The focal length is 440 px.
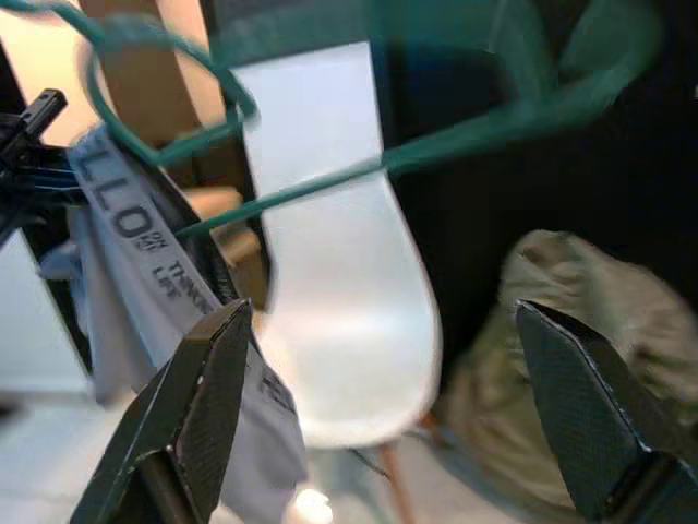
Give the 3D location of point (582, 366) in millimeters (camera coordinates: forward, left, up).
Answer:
(82, -44, -21)

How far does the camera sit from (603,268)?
905mm

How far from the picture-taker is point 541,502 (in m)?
0.880

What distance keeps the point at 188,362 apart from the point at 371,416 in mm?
781

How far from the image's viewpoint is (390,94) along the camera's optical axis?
95.2 cm

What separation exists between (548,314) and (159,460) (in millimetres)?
84

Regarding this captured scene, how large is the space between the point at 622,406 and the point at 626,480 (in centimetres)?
1.1

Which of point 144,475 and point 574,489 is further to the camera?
point 574,489

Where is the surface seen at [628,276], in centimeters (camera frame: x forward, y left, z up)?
(90.2, -57.8, -4.5)

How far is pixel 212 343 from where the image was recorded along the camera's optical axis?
0.285ft

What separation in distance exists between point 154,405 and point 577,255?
40.17 inches

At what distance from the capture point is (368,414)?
818 millimetres

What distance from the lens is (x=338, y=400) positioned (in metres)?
0.861

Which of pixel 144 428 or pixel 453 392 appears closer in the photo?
pixel 144 428

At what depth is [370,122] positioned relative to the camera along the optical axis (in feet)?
3.184

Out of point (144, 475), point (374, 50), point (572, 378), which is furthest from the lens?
point (374, 50)

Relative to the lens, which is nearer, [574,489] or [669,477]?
[669,477]

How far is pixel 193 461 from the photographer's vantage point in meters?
0.071

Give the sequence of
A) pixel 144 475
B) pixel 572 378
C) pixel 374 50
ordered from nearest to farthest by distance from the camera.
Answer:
pixel 144 475
pixel 572 378
pixel 374 50

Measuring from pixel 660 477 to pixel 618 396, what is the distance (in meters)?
0.013

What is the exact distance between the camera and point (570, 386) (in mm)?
86

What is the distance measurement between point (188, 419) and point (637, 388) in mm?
77

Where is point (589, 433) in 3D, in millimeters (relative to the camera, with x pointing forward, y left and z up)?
(79, -43, -32)
